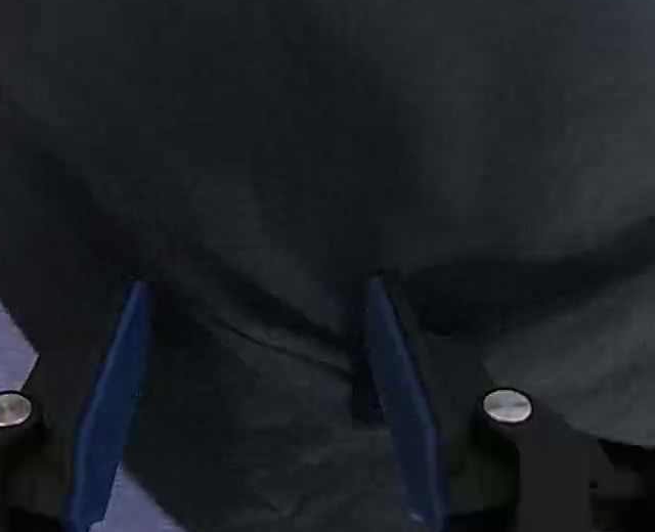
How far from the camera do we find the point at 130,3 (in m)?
0.13

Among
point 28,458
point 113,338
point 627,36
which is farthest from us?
point 627,36

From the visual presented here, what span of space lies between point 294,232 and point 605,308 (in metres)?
0.07

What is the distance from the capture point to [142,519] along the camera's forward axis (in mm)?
124

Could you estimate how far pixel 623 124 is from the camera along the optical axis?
12.4 centimetres

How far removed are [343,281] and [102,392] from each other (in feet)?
0.18

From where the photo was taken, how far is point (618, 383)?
126 millimetres

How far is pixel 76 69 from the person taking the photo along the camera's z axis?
0.13m

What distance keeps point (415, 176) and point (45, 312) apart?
0.271 ft

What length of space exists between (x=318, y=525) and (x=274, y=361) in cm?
3.7

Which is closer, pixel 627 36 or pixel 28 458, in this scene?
pixel 28 458

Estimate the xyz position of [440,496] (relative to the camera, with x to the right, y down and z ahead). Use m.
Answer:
(0.014, 0.029, 0.074)

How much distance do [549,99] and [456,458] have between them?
0.266 feet

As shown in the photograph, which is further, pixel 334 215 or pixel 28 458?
pixel 334 215

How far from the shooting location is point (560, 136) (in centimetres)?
12.5

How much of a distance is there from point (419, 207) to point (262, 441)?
57 mm

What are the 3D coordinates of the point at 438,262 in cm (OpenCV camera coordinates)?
(2.2, 0.0, 12.6)

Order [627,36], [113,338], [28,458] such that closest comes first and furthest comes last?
1. [28,458]
2. [113,338]
3. [627,36]

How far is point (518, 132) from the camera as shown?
0.412 ft

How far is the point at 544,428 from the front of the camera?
8.0 centimetres

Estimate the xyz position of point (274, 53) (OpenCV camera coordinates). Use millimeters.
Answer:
(-11, -45, 127)

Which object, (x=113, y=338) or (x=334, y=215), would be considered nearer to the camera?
(x=113, y=338)

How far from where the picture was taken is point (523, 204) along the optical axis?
126 millimetres
